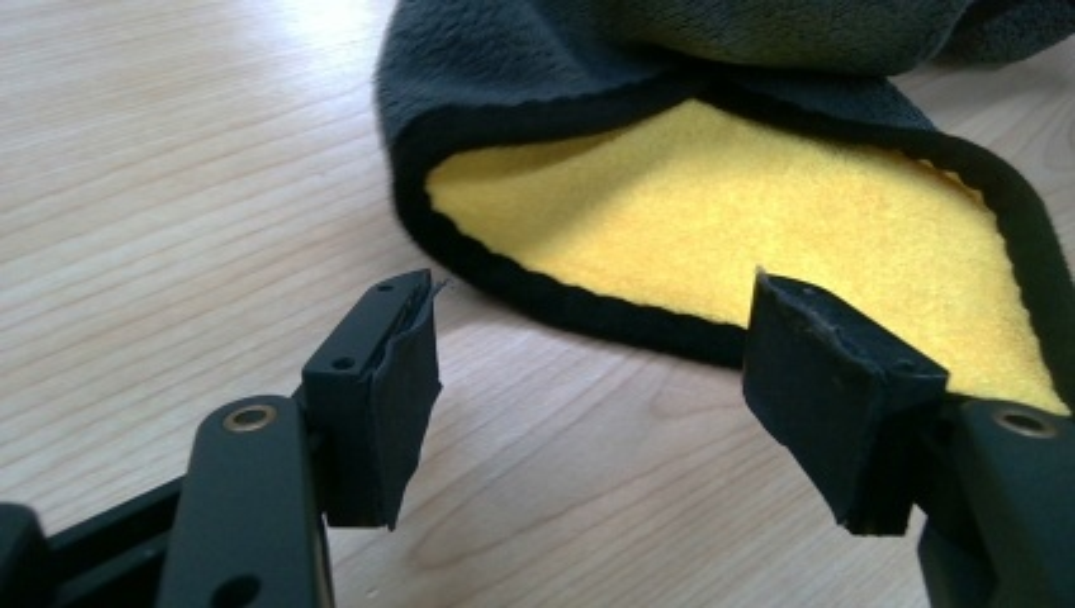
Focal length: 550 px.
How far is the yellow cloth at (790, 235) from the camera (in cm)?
13.8
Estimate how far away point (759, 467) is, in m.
0.121
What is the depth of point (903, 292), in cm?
13.1
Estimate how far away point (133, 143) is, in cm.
15.2
